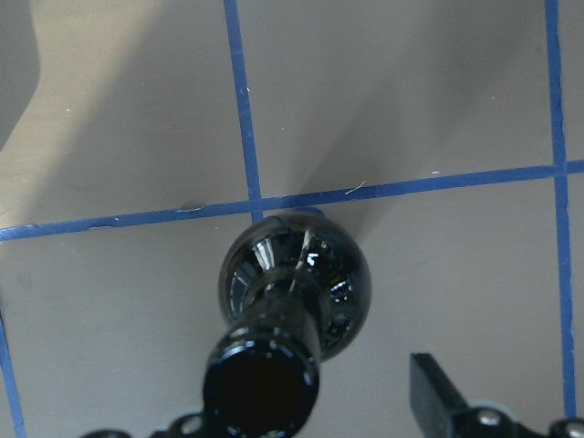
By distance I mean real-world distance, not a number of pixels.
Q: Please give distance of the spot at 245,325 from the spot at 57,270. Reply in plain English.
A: Straight-line distance, the spot at 245,325 to the spot at 57,270: 304 mm.
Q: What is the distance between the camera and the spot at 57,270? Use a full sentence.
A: From the viewpoint of this photo, the spot at 57,270 is 362 mm away.
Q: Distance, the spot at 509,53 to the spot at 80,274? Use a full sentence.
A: From the spot at 509,53 to the spot at 80,274 it is 391 mm.
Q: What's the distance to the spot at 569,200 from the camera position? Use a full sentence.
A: Seen from the camera, the spot at 569,200 lies at a depth of 331 mm.
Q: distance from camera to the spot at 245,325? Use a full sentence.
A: Seen from the camera, the spot at 245,325 lies at a depth of 126 mm.
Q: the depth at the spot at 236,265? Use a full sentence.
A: The spot at 236,265 sits 198 mm from the camera.
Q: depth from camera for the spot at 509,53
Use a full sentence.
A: The picture puts the spot at 509,53 at a depth of 321 mm.
